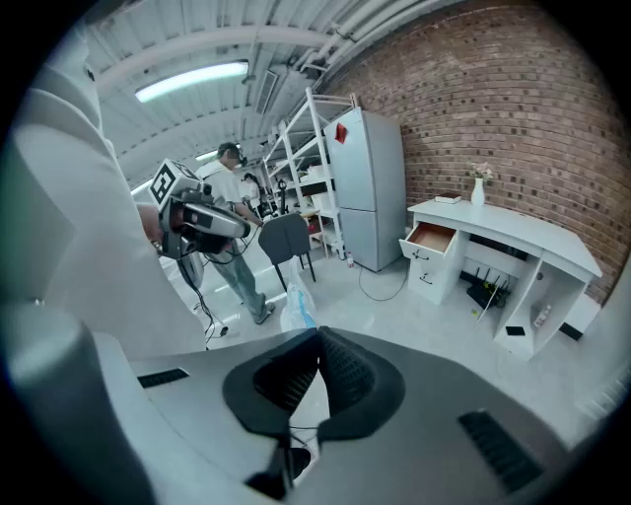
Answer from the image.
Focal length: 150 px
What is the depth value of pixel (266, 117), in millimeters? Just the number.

3249

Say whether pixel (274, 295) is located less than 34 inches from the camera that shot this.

No

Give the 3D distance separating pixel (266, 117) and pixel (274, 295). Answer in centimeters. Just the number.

465.1

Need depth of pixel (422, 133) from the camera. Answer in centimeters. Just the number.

108.5

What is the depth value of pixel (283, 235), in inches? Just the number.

54.3

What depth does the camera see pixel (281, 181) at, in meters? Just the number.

2.839

